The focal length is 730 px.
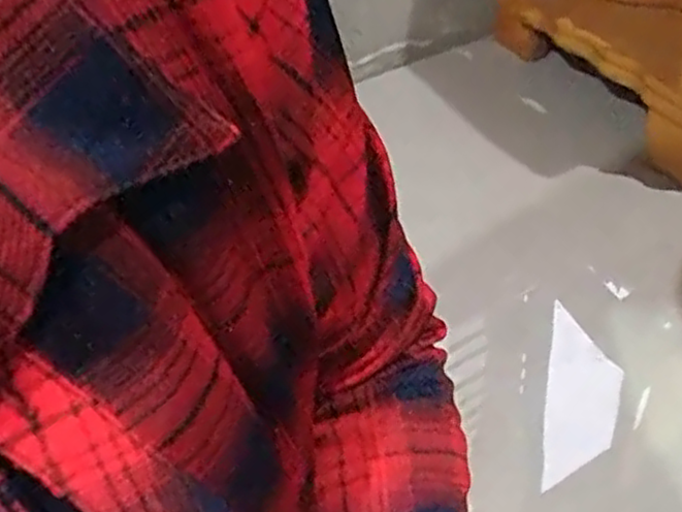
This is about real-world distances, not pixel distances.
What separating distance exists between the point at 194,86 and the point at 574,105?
1.590 m

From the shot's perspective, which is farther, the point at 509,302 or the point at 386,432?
the point at 509,302

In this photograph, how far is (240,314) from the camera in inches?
8.87

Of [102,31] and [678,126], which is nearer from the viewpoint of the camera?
[102,31]

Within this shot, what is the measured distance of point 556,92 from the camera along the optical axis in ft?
5.524

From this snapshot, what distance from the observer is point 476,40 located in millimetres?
1706

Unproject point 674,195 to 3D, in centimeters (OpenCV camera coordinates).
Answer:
(65.5, -12.1, 135.9)

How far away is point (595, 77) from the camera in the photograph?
1551mm

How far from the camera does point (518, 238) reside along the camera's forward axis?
1445 millimetres

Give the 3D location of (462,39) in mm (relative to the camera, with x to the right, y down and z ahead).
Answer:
(286, -501, 1690)

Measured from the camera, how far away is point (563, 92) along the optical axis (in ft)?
5.425

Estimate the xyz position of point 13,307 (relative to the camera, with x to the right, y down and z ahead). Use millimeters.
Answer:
(-57, 9, 142)

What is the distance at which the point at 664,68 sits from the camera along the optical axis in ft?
4.169

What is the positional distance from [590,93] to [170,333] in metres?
1.556

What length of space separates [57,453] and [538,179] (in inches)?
51.60

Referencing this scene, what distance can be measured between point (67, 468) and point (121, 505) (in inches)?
0.64

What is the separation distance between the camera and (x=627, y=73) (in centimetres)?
136.5

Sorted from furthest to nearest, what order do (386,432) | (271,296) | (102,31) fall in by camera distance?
(386,432)
(271,296)
(102,31)

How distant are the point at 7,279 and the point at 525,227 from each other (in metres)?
1.364

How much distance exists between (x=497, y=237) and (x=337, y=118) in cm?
127.4

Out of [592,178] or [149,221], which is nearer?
[149,221]

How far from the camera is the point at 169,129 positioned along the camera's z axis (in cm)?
18.2

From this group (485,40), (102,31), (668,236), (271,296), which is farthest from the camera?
(485,40)
